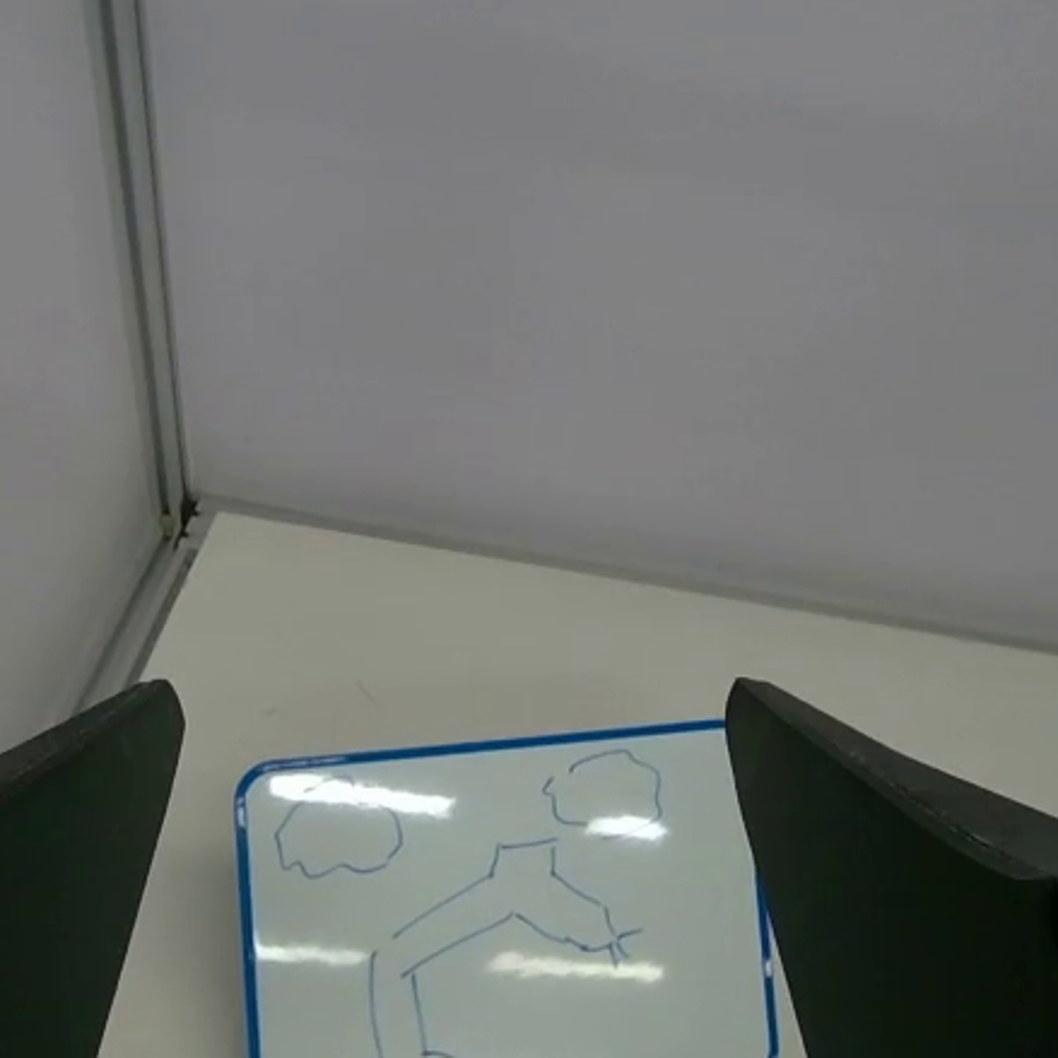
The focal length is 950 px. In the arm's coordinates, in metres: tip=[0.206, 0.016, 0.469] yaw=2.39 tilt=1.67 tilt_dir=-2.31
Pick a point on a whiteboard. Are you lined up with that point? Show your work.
Whiteboard: pixel (504, 938)
Spot straight below the gripper: below the image
Gap right in the image ~ 0.062 m
Gap up in the image ~ 0.137 m
Image right, in the arm's axes = (cos(yaw), sin(yaw)) = (cos(2.39), sin(2.39)) = (-0.731, 0.683)
Image up, in the arm's axes = (-sin(yaw), cos(yaw)) = (-0.683, -0.731)
Move = gap right * image right + gap up * image up = 0.062 * (-0.731, 0.683) + 0.137 * (-0.683, -0.731) = (-0.139, -0.058) m
Goal = tip + move = (0.206, 0.016) + (-0.139, -0.058) = (0.067, -0.042) m
Length of the move = sqrt((-0.139)**2 + (-0.058)**2) = 0.151 m
Lined up (within 0.02 m)? 0.151 >= 0.02, so no
